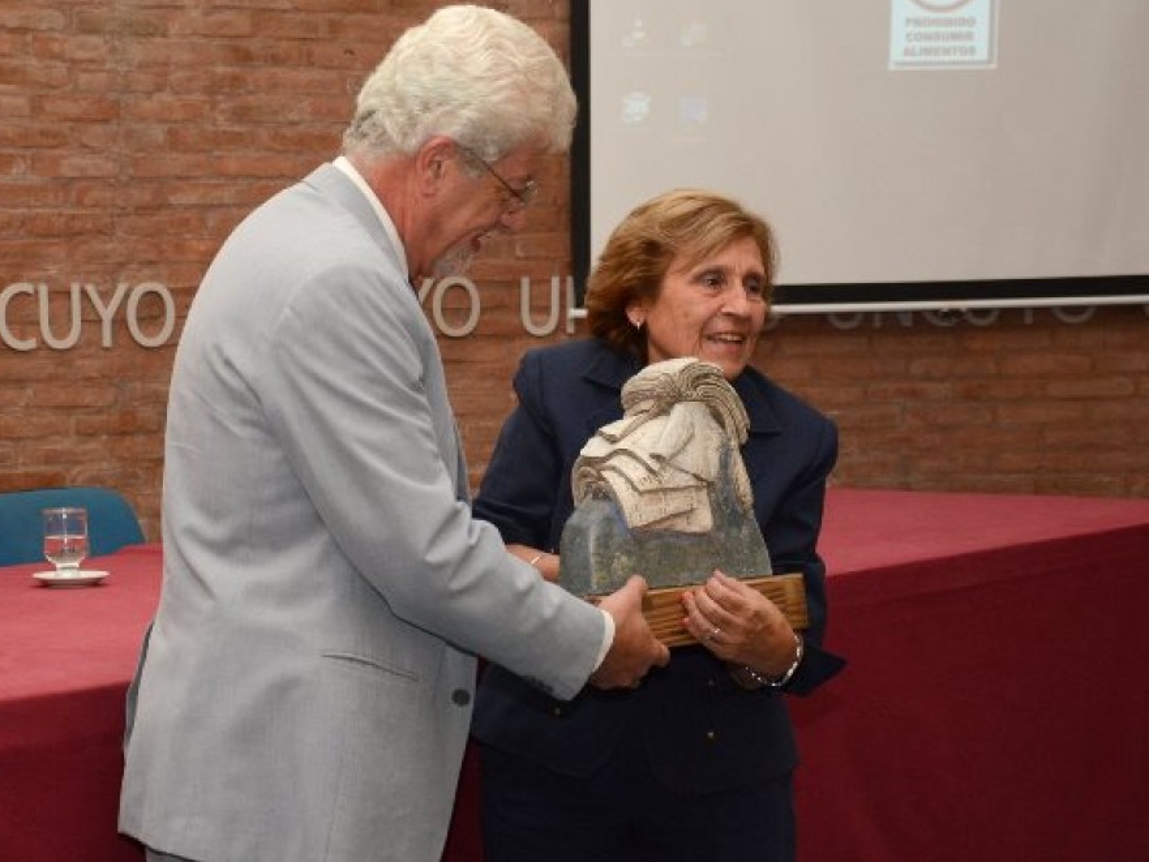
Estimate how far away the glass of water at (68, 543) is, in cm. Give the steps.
Edge pixels: (65, 506), (65, 571)
Physical size ~ 11.4 cm
Size in the image = 571 - 506 = 65 px
Focal length ~ 1960 px
Distance = focal length * physical size / size in the image = 1960 * 11.4 / 65 = 343.8 cm
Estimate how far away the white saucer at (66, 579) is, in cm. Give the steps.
Edge pixels: (32, 578), (108, 578)
Physical size ~ 13.1 cm
Size in the image = 108 - 32 = 76 px
Distance = focal length * physical size / size in the image = 1960 * 13.1 / 76 = 337.8 cm
